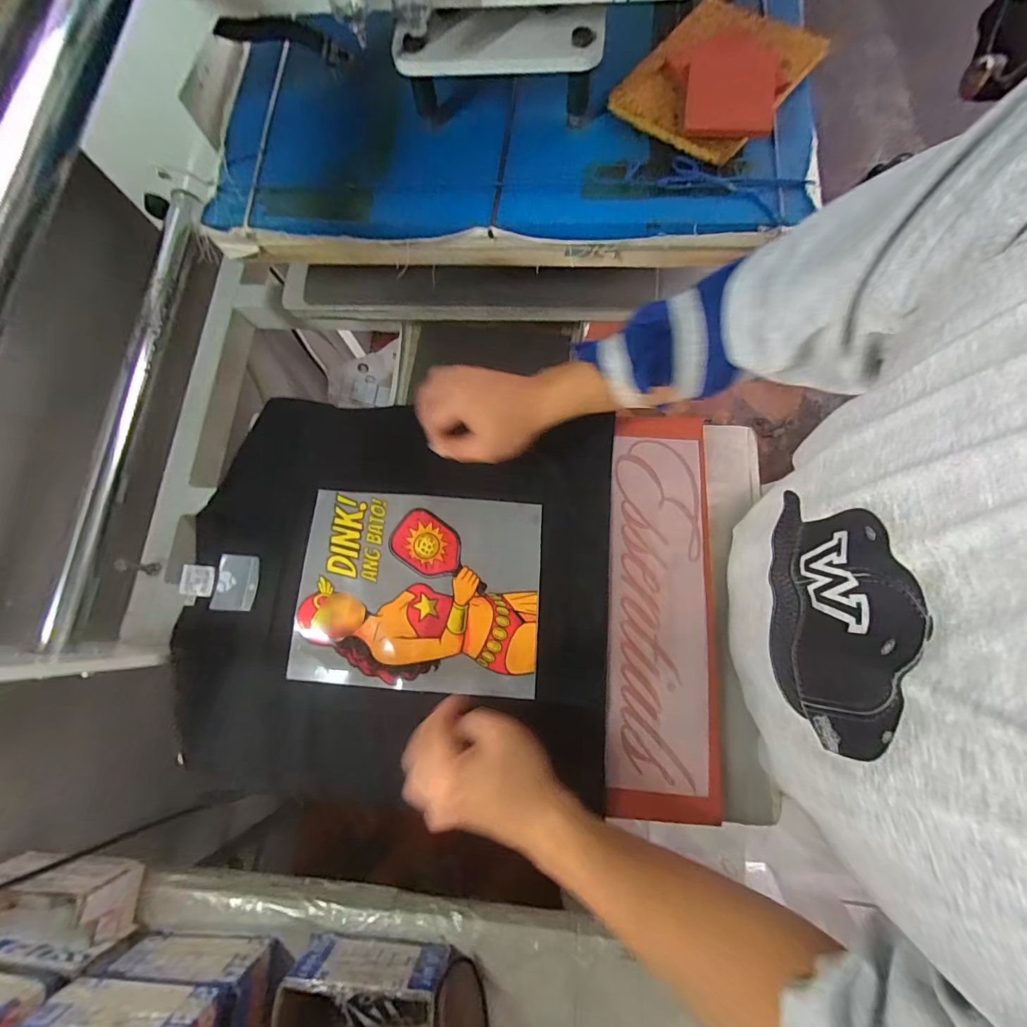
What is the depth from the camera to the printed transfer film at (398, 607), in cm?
46.8
